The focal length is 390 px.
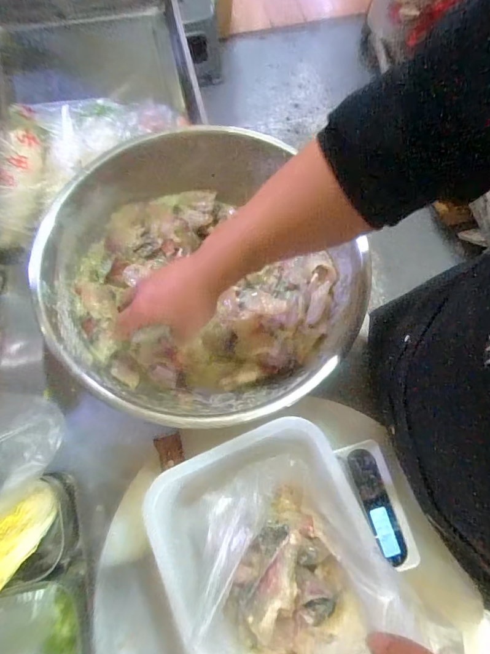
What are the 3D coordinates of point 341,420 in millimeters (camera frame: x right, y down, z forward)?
(127, 123, 518)

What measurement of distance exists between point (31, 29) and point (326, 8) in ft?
6.653

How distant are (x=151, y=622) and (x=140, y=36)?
1.007 metres

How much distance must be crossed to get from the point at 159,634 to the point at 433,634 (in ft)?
0.924

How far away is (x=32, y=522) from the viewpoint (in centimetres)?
41.2

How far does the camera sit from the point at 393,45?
1.560 m

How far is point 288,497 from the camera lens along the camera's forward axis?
397 millimetres

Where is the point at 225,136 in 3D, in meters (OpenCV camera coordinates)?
(-0.026, -0.256, 0.524)

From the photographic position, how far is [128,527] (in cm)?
43.5

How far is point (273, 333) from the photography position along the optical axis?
49.1cm

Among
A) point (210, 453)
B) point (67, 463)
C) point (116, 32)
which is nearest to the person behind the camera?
point (210, 453)

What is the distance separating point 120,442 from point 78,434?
0.172 feet

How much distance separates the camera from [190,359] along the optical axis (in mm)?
506

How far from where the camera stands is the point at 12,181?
1.989 ft

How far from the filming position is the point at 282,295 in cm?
53.2

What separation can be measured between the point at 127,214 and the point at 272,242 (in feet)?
0.912

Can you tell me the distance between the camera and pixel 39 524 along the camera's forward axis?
411 millimetres

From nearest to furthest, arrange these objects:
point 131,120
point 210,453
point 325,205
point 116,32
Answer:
point 325,205, point 210,453, point 131,120, point 116,32

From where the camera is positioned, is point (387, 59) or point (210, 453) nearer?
point (210, 453)

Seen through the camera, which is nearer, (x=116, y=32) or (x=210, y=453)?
(x=210, y=453)

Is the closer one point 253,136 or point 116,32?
point 253,136

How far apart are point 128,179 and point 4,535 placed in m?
0.447

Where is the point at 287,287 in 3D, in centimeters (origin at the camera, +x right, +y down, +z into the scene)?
(5.8, -5.4, 53.3)
